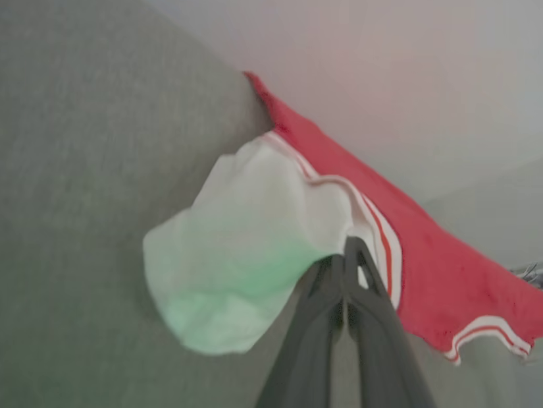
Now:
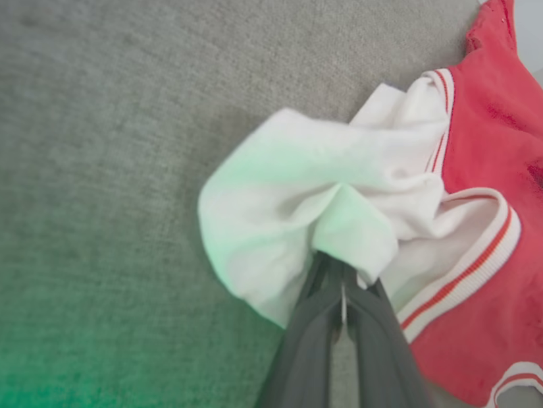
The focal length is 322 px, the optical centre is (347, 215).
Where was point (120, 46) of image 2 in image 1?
out of view
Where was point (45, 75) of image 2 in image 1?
out of view
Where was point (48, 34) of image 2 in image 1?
out of view
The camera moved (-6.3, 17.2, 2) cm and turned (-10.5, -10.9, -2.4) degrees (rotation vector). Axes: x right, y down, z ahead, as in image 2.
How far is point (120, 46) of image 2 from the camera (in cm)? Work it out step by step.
Match in image 1: out of view, so can't triangulate
Depth ≈ 7.1 cm
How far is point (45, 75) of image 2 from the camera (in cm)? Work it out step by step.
Match in image 1: out of view, so can't triangulate
Depth ≈ 6.1 cm
